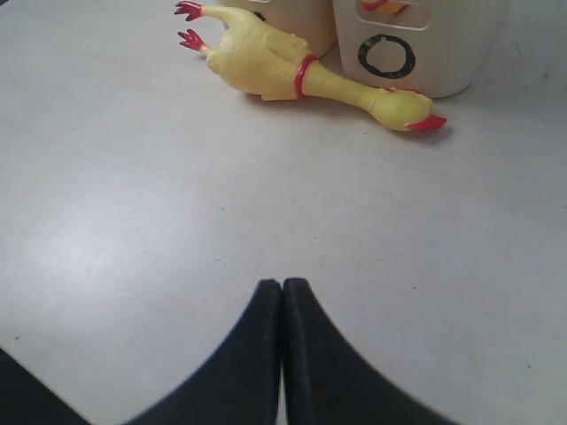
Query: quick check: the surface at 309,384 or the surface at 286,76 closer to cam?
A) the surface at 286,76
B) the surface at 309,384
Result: B)
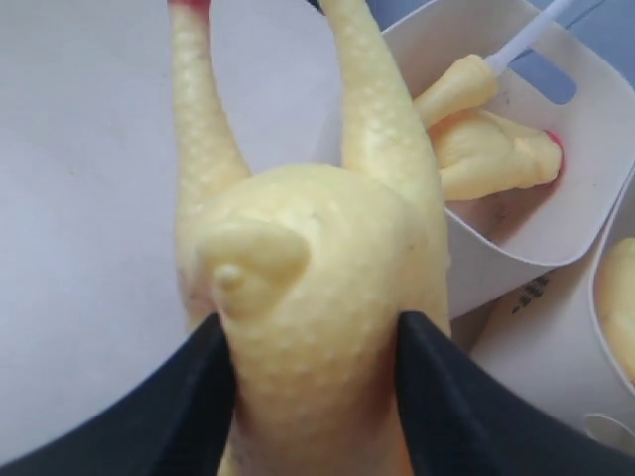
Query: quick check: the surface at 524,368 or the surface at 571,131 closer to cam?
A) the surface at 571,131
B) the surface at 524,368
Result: B)
